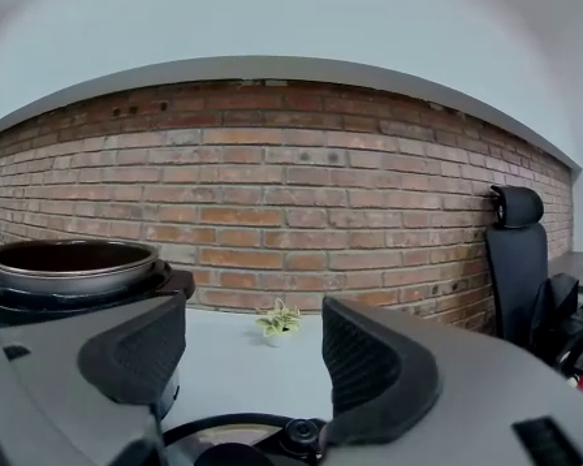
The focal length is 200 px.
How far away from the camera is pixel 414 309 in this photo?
62.0cm

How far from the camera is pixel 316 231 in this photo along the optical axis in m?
0.55

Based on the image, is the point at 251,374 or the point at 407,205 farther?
the point at 407,205

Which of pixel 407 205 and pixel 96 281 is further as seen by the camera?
pixel 407 205

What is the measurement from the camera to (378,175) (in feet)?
1.87

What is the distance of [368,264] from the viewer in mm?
582

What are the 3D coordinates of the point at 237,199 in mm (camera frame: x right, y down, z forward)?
(-144, -89, 511)

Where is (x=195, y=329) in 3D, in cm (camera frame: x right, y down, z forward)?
(-21.4, 23.4, 41.2)

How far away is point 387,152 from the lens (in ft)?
1.87

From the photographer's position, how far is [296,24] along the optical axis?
0.37 m

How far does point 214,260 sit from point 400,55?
80.4 cm

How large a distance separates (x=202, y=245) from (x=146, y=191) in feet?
0.77

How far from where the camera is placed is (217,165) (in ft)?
1.63

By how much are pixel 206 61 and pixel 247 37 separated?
0.423ft

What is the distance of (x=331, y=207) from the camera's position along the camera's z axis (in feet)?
1.82

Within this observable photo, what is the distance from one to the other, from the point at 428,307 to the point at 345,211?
46.6 centimetres

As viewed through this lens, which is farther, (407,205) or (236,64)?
(407,205)

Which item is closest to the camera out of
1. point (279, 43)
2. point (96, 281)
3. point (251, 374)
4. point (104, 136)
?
point (96, 281)

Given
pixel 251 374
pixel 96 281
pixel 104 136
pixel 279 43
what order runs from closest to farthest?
pixel 96 281 → pixel 251 374 → pixel 279 43 → pixel 104 136

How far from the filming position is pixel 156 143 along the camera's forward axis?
1.522ft

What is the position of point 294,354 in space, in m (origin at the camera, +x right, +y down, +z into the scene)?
(0.013, 0.243, 0.375)

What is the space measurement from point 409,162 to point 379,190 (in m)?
0.16

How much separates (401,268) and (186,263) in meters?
0.64
